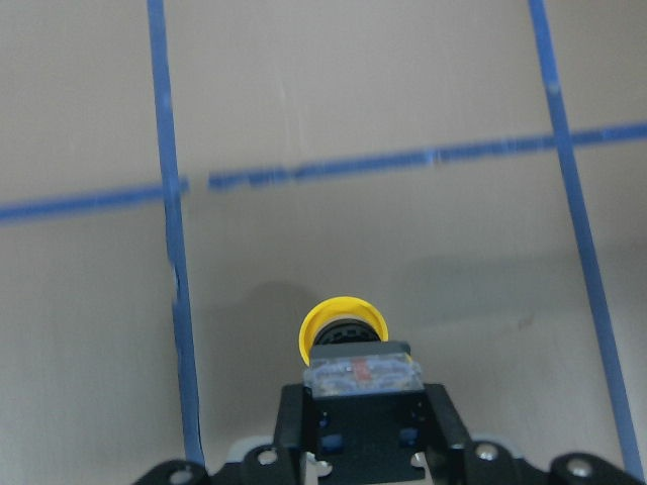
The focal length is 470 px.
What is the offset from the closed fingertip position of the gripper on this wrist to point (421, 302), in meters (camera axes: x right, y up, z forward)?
(0.043, 0.023, 0.117)

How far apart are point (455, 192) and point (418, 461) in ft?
0.61

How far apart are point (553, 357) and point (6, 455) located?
12.42 inches

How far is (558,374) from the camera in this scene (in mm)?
271

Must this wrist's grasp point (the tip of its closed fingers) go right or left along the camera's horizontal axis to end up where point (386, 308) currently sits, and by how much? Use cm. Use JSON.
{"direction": "right", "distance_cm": 2.3}

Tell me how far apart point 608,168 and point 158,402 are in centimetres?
30.5

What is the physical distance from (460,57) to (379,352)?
0.735 feet

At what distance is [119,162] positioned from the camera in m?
0.29

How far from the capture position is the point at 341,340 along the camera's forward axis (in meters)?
0.18

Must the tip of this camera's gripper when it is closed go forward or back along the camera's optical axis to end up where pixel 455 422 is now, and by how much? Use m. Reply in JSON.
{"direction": "back", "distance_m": 0.031}

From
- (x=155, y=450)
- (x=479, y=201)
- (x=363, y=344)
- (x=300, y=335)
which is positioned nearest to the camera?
(x=363, y=344)

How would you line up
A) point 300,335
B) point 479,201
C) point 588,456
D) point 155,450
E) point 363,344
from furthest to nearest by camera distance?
point 479,201 > point 155,450 > point 300,335 > point 363,344 > point 588,456

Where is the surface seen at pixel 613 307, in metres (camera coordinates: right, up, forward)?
(0.171, -0.038, 0.278)

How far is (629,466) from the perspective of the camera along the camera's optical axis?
264 millimetres

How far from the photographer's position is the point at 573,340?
275 mm

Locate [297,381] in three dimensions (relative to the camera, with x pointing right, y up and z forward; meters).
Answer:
(-0.016, -0.078, 0.267)

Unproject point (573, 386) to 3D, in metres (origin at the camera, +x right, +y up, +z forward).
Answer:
(0.143, -0.082, 0.271)

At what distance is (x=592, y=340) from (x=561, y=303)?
27 mm

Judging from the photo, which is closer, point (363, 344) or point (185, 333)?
point (363, 344)

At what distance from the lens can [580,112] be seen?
0.30 meters

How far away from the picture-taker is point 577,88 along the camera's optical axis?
0.30m

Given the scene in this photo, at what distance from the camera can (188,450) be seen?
26.2cm

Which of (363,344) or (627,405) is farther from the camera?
(627,405)

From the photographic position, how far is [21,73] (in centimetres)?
29.5

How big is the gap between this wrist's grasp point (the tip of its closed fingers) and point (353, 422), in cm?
2.9

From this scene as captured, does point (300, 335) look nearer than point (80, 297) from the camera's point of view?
Yes

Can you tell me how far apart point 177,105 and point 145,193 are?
0.06 metres
